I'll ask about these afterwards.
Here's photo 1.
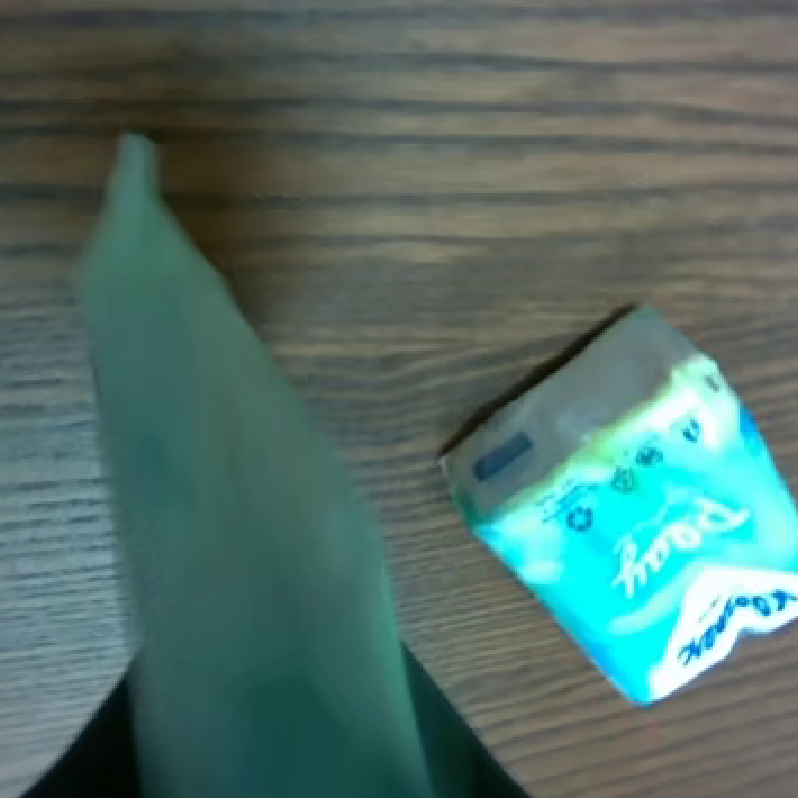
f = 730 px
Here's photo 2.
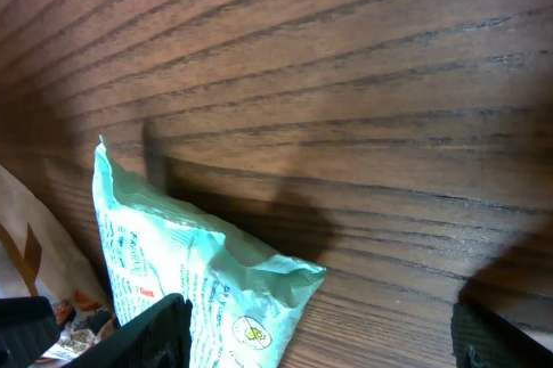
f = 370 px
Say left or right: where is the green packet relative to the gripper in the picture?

left

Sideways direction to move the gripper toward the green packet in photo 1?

right

